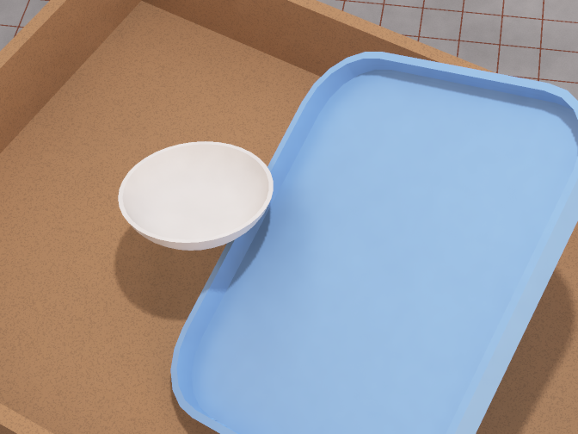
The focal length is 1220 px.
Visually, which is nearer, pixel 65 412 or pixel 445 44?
pixel 65 412

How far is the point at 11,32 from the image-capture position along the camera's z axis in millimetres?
1032

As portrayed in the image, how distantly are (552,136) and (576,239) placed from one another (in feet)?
0.586

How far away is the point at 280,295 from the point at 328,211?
0.065 m

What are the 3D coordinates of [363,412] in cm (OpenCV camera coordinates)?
(4.4, 11.6, 72.5)

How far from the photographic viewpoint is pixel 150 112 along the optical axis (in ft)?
3.185

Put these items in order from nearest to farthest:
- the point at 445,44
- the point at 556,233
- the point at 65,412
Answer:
1. the point at 556,233
2. the point at 65,412
3. the point at 445,44

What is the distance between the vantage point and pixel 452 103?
78.7 cm

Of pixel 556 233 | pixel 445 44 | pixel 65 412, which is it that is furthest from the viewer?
pixel 445 44

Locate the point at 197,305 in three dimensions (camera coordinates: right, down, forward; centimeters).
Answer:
(-6.2, 6.0, 83.1)

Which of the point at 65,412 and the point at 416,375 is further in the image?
the point at 65,412

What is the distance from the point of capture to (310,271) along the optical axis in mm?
801

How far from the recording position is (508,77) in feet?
2.451

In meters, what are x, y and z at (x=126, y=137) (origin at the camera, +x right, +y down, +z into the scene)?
(-0.127, -0.062, 0.957)

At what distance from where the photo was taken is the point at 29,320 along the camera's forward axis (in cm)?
86.4

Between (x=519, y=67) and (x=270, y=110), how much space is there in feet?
0.678

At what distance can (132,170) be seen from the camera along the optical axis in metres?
0.842

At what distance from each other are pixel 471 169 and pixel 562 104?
6.8 centimetres

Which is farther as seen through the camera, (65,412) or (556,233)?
(65,412)

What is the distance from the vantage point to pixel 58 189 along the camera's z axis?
3.051ft

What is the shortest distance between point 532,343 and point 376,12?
0.336 metres

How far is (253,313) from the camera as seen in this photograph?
81.6cm

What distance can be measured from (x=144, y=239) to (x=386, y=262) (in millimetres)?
216
